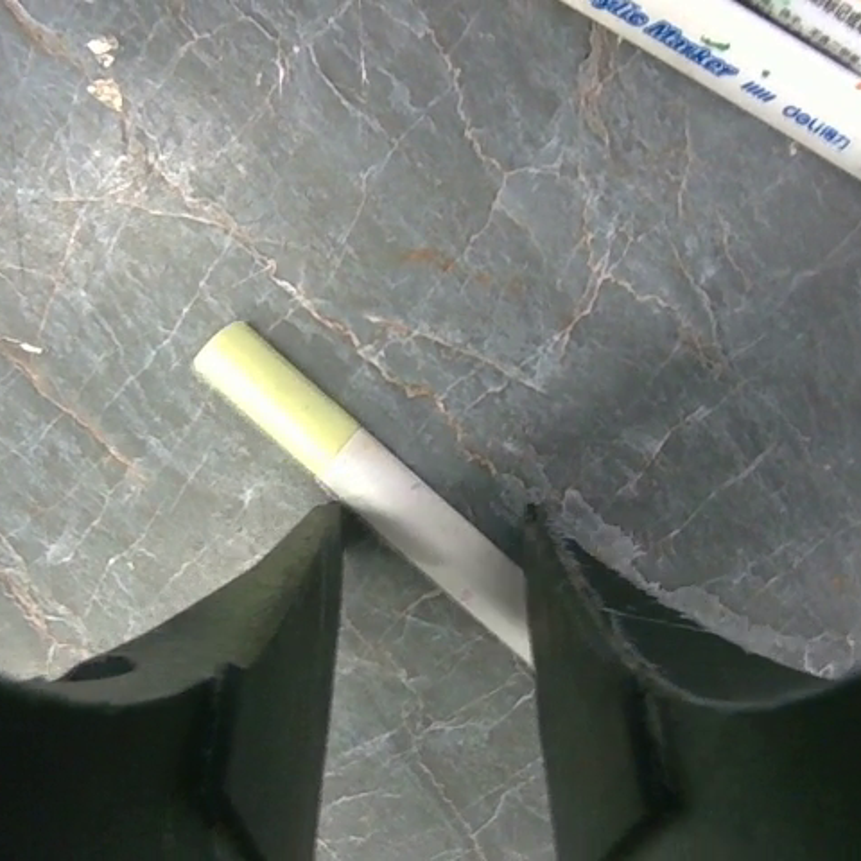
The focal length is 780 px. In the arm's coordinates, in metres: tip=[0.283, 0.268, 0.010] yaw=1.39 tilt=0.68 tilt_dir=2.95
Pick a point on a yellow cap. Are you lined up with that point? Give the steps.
Yellow cap: pixel (248, 372)
Going straight down, the gripper lands at: (434, 518)
Offset right in the image: about -0.034 m
Offset up in the image: about 0.029 m
Image right, in the arm's axes = (cos(yaw), sin(yaw)) = (cos(1.39), sin(1.39)) = (0.180, 0.984)
Image up, in the arm's axes = (-sin(yaw), cos(yaw)) = (-0.984, 0.180)
Move = offset right * image right + offset up * image up = -0.034 * (0.180, 0.984) + 0.029 * (-0.984, 0.180) = (-0.035, -0.028) m
Target = tip + move = (0.283, 0.268) + (-0.035, -0.028) = (0.248, 0.240) m
Distance to move = sqrt((-0.035)^2 + (-0.028)^2) = 0.045 m
Lined up (within 0.02 m)? 0.045 >= 0.02, so no
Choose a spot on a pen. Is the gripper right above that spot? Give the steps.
Pen: pixel (707, 36)
Going straight down, the gripper lands at: (434, 518)
Offset right in the image: about 0.045 m
Offset up in the image: about 0.084 m
Image right, in the arm's axes = (cos(yaw), sin(yaw)) = (cos(1.39), sin(1.39)) = (0.180, 0.984)
Image up, in the arm's axes = (-sin(yaw), cos(yaw)) = (-0.984, 0.180)
Move = offset right * image right + offset up * image up = 0.045 * (0.180, 0.984) + 0.084 * (-0.984, 0.180) = (-0.075, 0.059) m
Target = tip + move = (0.283, 0.268) + (-0.075, 0.059) = (0.208, 0.327) m
Distance to move = sqrt((-0.075)^2 + 0.059^2) = 0.095 m
Lined up (within 0.02 m)? 0.095 >= 0.02, so no
